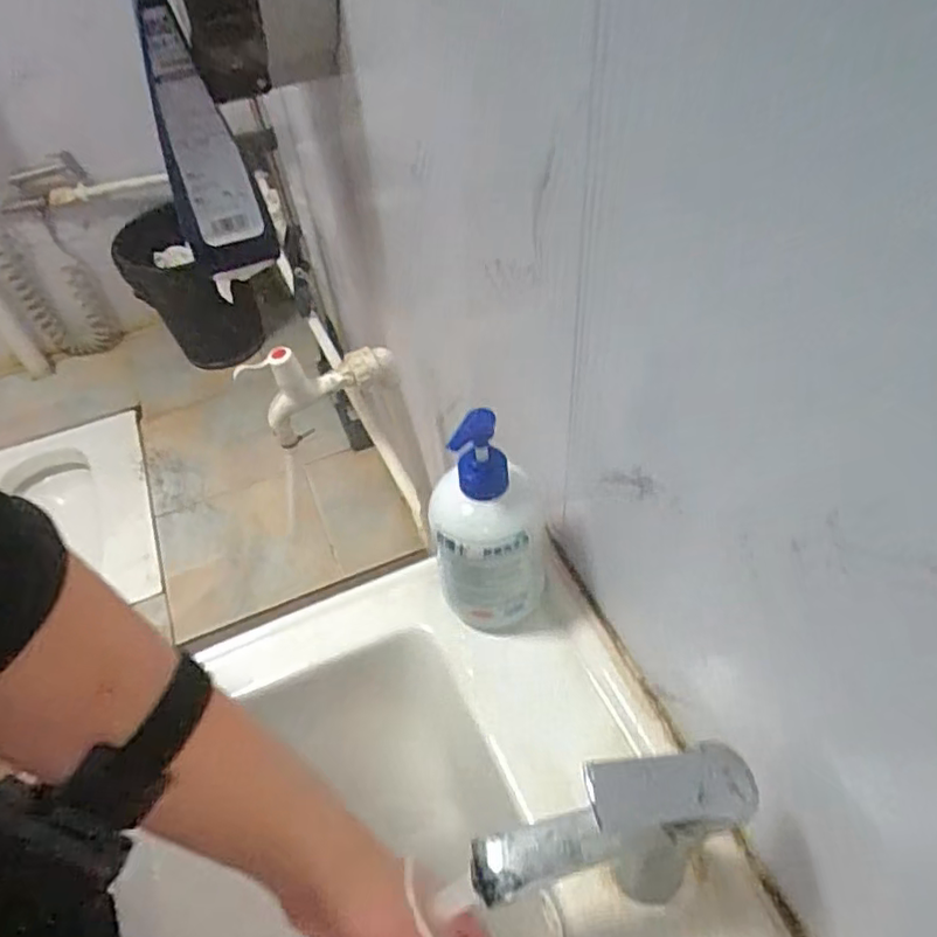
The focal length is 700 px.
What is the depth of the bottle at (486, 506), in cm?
46.6
